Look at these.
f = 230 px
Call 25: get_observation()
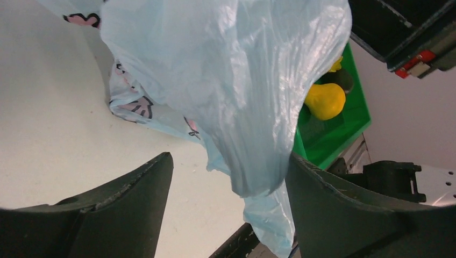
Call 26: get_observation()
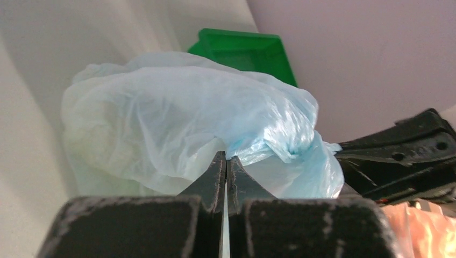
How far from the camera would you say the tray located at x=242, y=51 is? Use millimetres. 623
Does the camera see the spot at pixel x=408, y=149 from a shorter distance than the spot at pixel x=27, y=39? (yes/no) yes
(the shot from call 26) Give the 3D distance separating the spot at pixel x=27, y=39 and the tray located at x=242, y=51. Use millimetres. 460
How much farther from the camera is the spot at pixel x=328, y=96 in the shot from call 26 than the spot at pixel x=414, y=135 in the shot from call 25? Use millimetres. 138
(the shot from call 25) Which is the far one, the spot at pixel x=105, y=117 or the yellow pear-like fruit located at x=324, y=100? yellow pear-like fruit located at x=324, y=100
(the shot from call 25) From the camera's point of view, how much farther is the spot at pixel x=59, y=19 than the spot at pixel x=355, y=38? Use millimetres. 47
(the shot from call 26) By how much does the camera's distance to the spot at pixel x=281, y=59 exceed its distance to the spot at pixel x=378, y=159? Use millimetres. 479
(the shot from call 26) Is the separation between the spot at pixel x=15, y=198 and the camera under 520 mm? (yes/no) yes
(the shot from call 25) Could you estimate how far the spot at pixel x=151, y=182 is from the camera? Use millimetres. 114
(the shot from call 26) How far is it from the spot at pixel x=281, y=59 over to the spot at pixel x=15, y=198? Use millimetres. 663
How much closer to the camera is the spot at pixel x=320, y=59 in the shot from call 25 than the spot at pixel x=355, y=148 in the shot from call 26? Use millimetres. 123
